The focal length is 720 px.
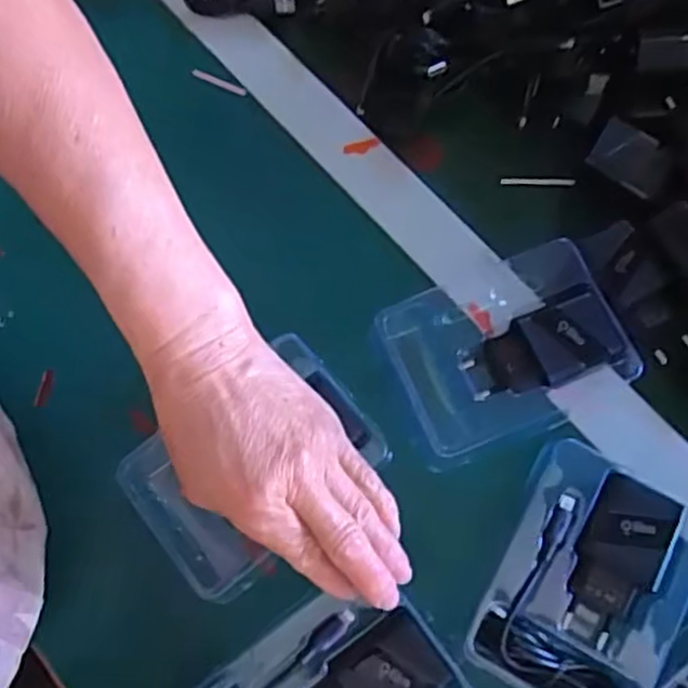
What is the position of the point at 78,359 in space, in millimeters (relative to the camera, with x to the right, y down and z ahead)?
(-156, 9, 422)

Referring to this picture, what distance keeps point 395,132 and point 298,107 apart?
6.5 centimetres

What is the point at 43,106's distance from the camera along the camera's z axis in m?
0.281

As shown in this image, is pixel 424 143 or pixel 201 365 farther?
pixel 424 143

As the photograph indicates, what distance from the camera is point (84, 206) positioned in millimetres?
298

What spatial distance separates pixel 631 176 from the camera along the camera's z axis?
1.398 feet

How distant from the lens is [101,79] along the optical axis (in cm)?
30.5

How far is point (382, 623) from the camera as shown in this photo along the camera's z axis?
0.353 m

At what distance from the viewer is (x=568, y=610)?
355 millimetres

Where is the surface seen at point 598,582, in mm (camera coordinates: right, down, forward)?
(126, 118, 355)

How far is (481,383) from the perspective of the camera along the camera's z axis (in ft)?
1.288

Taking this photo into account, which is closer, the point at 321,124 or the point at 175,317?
the point at 175,317

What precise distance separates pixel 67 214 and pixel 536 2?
0.994ft

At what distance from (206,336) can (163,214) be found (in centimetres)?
5.7

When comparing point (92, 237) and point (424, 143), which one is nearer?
point (92, 237)

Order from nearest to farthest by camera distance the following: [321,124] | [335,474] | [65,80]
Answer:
[65,80], [335,474], [321,124]

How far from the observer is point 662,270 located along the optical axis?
399 mm

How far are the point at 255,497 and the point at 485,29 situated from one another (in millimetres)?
316

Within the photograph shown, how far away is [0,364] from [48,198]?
0.552ft

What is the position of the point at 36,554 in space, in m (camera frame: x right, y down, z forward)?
(-0.154, 0.106, 0.360)

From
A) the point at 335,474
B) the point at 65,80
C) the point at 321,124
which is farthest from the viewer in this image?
the point at 321,124

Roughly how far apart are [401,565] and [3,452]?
20.1 centimetres

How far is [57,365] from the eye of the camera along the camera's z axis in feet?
1.390
